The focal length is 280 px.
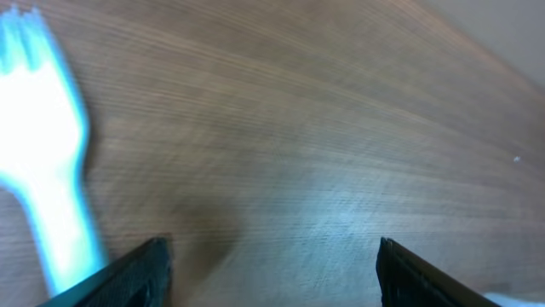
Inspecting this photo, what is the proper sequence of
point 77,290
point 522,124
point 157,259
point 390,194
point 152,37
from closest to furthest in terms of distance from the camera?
1. point 77,290
2. point 157,259
3. point 152,37
4. point 390,194
5. point 522,124

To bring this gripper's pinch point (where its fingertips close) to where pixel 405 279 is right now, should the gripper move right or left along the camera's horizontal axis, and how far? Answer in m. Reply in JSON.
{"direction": "right", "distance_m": 0.037}

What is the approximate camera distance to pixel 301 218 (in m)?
0.13

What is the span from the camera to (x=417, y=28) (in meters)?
0.22

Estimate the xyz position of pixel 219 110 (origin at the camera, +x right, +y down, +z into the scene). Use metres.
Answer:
(-0.023, -0.019, 0.121)

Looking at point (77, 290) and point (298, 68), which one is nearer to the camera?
point (77, 290)

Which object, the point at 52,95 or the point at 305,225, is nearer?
the point at 52,95

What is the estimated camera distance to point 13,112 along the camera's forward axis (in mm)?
85

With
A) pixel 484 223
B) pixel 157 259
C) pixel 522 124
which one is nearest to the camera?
pixel 157 259

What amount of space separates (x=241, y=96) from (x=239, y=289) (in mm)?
83

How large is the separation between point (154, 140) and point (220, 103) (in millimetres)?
32

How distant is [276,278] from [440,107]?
0.19m

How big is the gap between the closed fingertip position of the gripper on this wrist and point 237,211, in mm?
28

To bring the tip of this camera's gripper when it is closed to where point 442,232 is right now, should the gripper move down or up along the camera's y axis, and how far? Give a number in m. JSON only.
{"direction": "down", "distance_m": 0.022}

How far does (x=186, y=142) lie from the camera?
0.11m

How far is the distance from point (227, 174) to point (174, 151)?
24mm

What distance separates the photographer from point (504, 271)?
234 mm

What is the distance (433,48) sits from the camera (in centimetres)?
22.6

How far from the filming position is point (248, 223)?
0.12 m

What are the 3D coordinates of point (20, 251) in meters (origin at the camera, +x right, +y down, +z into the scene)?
(-0.075, 0.029, 0.081)

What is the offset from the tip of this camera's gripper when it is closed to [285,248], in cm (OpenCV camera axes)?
(0.7, 1.0, 3.2)

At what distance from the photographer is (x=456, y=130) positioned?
22.7cm

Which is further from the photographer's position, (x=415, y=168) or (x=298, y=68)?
(x=415, y=168)

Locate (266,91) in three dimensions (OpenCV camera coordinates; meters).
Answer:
(-0.003, -0.030, 0.135)

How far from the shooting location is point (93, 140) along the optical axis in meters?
0.10

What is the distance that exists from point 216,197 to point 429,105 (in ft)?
0.59

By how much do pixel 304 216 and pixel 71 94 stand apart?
0.351 feet
